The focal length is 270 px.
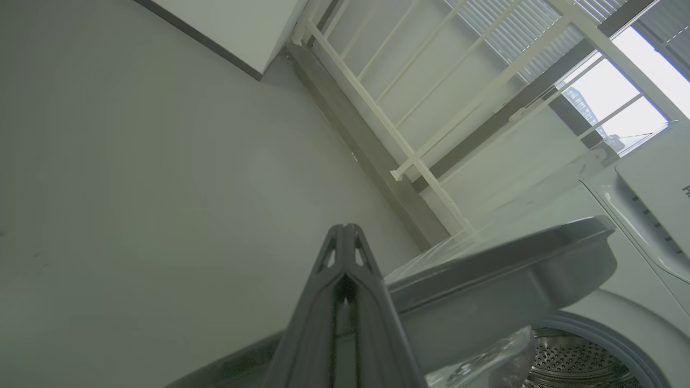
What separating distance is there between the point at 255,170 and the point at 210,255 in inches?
15.26

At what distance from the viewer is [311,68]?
5.325ft

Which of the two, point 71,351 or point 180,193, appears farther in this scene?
point 180,193

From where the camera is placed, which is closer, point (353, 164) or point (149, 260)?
point (149, 260)

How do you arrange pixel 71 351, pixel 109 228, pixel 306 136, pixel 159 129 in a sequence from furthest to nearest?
pixel 306 136
pixel 159 129
pixel 109 228
pixel 71 351

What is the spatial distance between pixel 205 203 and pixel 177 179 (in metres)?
0.11

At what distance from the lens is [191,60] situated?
1076 millimetres

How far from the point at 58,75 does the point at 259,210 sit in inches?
26.09

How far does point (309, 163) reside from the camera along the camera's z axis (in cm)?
127.4

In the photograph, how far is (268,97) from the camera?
133.0 cm

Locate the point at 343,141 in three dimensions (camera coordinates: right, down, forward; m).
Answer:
(-0.009, -0.266, 1.557)

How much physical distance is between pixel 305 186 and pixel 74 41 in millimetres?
889

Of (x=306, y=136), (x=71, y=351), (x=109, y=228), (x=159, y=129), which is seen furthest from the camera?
(x=306, y=136)

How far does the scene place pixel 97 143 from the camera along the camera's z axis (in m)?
0.65

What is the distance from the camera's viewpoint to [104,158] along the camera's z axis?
2.112 feet

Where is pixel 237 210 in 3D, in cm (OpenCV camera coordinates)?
(-34.9, 7.7, 84.4)

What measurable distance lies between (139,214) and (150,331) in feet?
0.91

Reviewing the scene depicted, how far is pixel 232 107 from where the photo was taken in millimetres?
1099

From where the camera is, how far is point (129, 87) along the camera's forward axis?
79.9 cm

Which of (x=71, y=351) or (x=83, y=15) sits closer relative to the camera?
(x=71, y=351)

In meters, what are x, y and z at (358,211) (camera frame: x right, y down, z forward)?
(0.065, 0.124, 1.308)

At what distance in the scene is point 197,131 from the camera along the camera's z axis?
903 millimetres

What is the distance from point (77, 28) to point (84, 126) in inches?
15.77
